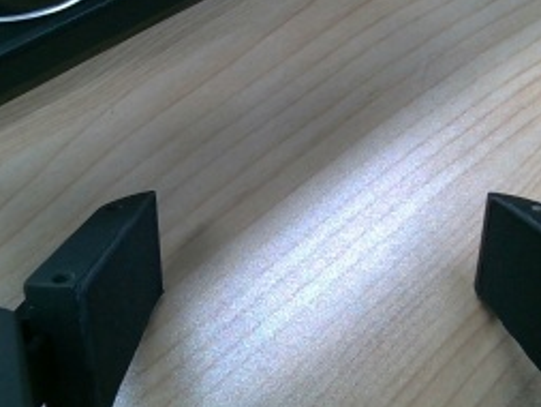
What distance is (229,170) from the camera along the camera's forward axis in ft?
0.516

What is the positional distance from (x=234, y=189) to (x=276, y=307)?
0.042 meters

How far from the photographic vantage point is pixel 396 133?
0.533 feet

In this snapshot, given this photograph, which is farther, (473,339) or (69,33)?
(69,33)

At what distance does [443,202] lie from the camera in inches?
5.85

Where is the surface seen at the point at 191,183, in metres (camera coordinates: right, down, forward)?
(-0.026, -0.007, 0.155)

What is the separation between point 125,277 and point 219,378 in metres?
0.055

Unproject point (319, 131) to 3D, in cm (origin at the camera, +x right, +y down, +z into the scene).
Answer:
(1.7, -2.5, 16.4)

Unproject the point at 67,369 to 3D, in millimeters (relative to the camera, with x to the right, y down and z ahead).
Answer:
(-31, 25, 71)

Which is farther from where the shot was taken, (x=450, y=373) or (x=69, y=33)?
(x=69, y=33)

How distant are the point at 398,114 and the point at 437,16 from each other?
5.8cm

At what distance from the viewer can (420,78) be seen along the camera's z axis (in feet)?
0.573

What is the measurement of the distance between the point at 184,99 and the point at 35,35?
0.194 feet

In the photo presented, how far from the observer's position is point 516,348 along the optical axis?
4.29 inches

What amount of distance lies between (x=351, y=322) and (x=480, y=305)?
0.037 meters

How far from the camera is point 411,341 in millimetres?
128

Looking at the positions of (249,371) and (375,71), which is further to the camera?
(375,71)

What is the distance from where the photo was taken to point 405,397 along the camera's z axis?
4.76 inches

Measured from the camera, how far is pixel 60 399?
7.3 cm

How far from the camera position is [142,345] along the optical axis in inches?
5.10

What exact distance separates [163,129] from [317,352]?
0.093 m
